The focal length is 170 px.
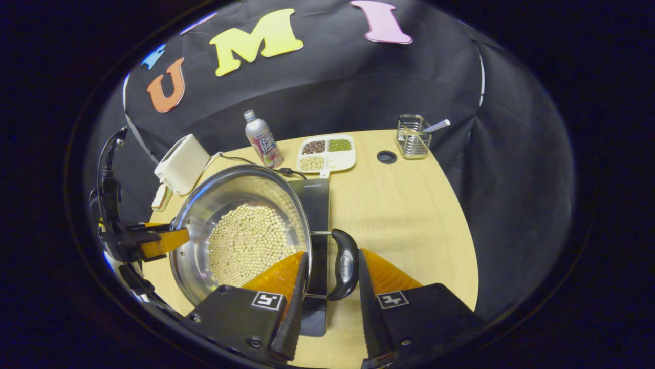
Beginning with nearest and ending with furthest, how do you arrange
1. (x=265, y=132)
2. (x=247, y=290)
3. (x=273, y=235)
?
1. (x=247, y=290)
2. (x=273, y=235)
3. (x=265, y=132)

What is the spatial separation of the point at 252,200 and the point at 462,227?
409mm

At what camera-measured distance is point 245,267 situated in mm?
192

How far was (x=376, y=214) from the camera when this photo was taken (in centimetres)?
31.2

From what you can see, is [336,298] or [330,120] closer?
[336,298]

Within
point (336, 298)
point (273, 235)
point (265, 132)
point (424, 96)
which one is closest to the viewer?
point (336, 298)

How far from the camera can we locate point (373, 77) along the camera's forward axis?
41.4 cm

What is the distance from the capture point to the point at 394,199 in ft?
1.08

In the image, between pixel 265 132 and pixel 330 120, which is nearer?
pixel 265 132

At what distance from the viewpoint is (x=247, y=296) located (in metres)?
0.06

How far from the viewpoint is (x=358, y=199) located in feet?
1.13

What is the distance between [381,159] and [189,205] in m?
0.45

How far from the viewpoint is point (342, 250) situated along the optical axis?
0.14 metres

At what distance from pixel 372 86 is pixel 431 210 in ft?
1.56

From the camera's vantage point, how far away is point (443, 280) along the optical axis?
0.19 meters

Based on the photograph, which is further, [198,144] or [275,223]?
[198,144]

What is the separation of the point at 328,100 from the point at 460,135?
60.3 cm

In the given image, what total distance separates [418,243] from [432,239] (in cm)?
3.1

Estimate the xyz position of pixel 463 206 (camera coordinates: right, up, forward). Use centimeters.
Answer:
(71.4, -11.1, 64.8)

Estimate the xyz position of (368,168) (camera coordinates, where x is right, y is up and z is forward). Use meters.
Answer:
(0.098, 0.054, 0.396)

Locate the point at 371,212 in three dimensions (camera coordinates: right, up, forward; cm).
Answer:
(8.5, -5.6, 31.7)

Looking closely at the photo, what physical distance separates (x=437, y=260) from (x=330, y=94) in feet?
1.98

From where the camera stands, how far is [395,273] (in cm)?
9.4
